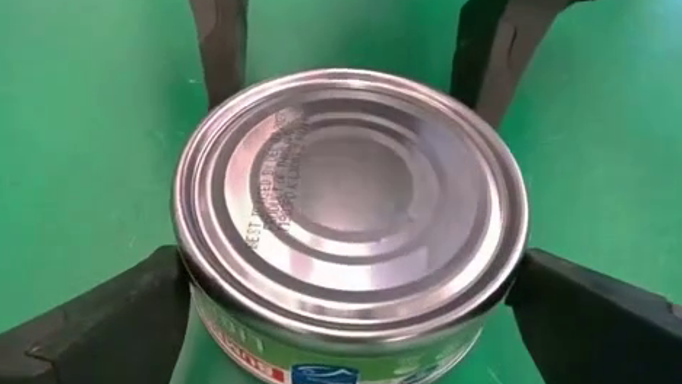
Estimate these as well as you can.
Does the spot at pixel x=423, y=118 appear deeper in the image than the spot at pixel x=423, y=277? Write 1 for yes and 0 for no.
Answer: 1
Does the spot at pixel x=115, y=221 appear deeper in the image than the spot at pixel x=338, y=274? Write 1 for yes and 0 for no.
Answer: 1
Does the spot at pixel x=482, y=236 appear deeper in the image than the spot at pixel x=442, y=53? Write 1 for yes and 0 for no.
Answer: 0
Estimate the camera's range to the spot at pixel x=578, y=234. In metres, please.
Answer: 0.155
